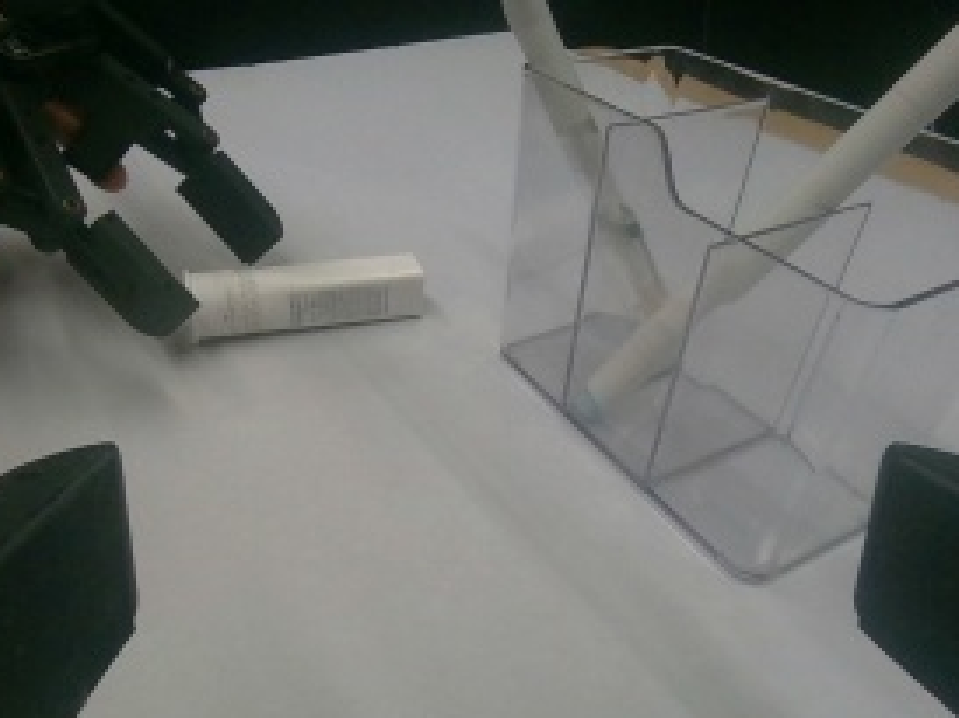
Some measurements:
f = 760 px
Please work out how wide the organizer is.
12.8 centimeters or so.

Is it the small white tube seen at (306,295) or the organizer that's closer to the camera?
I'd say the organizer.

